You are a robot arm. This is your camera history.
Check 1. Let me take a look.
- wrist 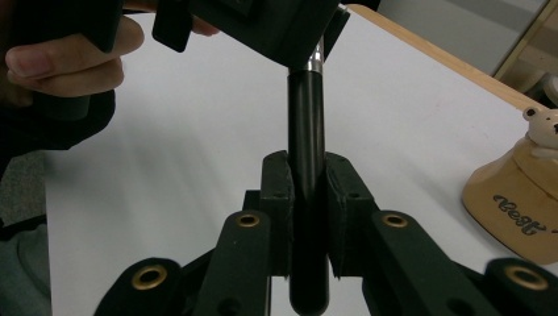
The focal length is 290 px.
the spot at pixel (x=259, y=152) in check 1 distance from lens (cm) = 26
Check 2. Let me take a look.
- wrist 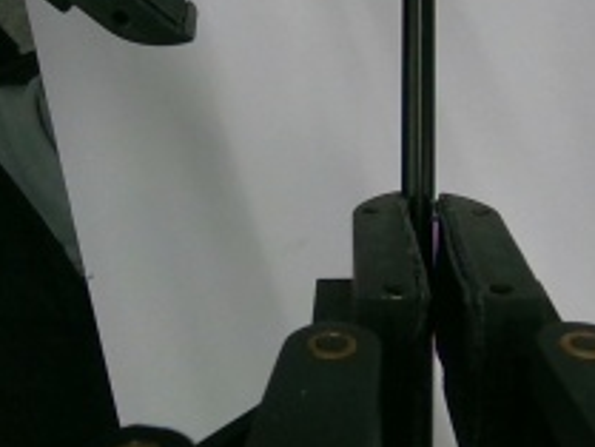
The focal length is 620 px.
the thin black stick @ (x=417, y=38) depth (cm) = 9
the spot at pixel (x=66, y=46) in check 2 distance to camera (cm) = 24
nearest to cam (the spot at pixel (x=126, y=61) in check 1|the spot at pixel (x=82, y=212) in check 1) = spot at pixel (x=82, y=212) in check 1
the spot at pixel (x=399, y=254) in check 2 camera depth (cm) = 8
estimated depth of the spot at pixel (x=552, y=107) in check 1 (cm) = 153
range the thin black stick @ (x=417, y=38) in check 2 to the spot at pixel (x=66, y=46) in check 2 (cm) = 18
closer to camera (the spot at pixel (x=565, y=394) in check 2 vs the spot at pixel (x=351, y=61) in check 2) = spot at pixel (x=565, y=394) in check 2
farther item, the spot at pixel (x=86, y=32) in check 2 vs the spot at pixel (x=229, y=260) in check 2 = spot at pixel (x=86, y=32) in check 2
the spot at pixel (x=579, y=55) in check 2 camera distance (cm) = 19
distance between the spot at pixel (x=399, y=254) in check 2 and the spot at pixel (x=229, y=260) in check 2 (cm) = 13
